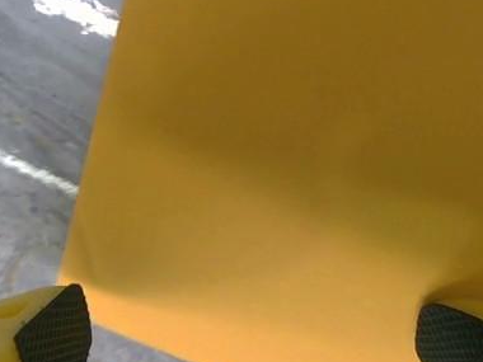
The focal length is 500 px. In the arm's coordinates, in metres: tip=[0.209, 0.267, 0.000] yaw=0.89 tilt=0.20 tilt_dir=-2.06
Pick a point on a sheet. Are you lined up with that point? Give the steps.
Sheet: at (387, 65)
Spot straight below the gripper: (267, 299)
Gap right in the image ≈ 0.017 m
Gap up in the image ≈ 0.049 m
Image right, in the arm's axes = (cos(yaw), sin(yaw)) = (cos(0.89), sin(0.89)) = (0.629, 0.777)
Image up, in the arm's axes = (-sin(yaw), cos(yaw)) = (-0.777, 0.629)
Move = gap right · image right + gap up · image up = 0.017 · (0.629, 0.777) + 0.049 · (-0.777, 0.629) = (-0.027, 0.044) m
New position = tip + move = (0.209, 0.267) + (-0.027, 0.044) = (0.182, 0.311) m
Distance to move = √((-0.027)² + 0.044²) = 0.052 m
Lined up (within 0.02 m)? 0.052 ≥ 0.02, so no
